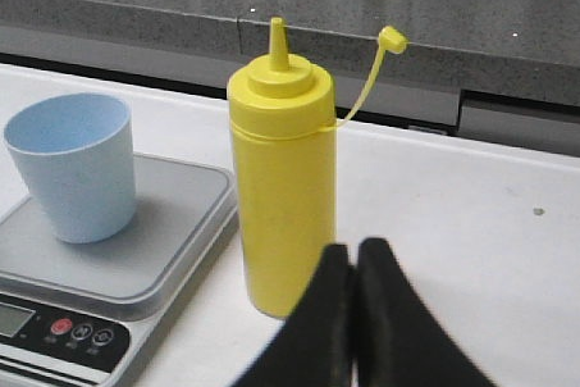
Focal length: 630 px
Q: The bottle located at (283, 94) is how far from the scale located at (53, 317)?
1) 20.6 cm
2) 12.8 cm
A: 1
Q: How long is it, the cup?
1) 21.3 cm
2) 9.9 cm
A: 2
